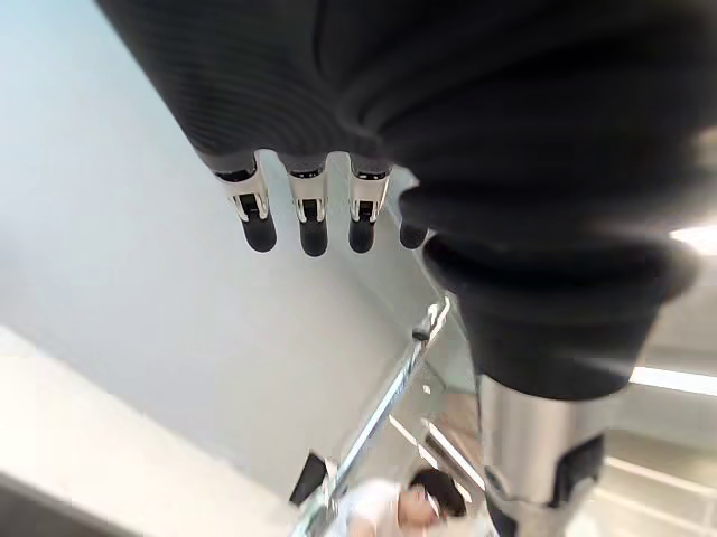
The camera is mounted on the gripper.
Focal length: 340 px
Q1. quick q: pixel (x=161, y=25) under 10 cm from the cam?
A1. Yes

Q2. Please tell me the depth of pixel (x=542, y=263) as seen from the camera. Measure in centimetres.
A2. 6.0 cm

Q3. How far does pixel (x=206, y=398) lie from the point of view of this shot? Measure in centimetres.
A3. 113.7 cm

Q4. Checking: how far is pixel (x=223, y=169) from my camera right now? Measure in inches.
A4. 4.2 in

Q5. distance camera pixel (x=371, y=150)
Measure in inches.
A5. 3.4 in

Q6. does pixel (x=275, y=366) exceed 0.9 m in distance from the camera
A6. Yes

